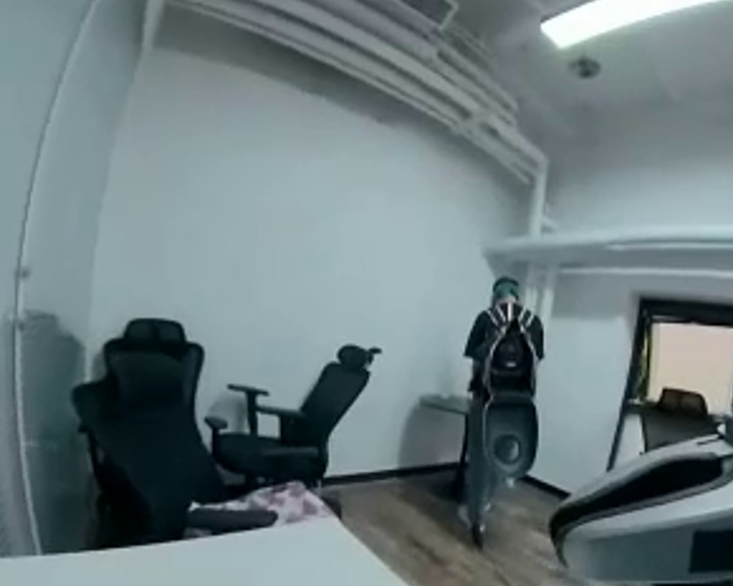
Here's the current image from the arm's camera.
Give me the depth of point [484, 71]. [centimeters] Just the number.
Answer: 263.3
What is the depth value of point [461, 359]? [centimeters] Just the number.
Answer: 322.3
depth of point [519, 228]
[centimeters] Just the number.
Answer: 360.4
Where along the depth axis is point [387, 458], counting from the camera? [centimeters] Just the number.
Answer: 281.1
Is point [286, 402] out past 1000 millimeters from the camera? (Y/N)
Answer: Y.
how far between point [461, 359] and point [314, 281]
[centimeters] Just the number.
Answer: 149.1
